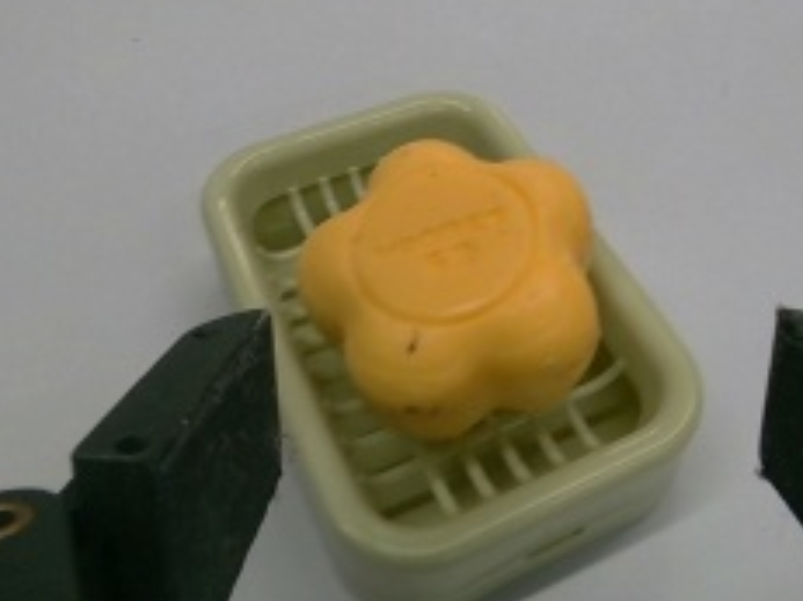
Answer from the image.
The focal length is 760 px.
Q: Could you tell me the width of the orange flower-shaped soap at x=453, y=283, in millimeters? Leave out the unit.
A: 61
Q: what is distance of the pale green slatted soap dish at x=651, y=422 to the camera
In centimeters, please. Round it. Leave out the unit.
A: 15
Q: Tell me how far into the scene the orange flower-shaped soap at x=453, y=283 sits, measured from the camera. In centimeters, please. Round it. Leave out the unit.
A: 15
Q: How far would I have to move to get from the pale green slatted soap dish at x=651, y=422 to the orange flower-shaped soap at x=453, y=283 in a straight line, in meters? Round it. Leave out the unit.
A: 0.05
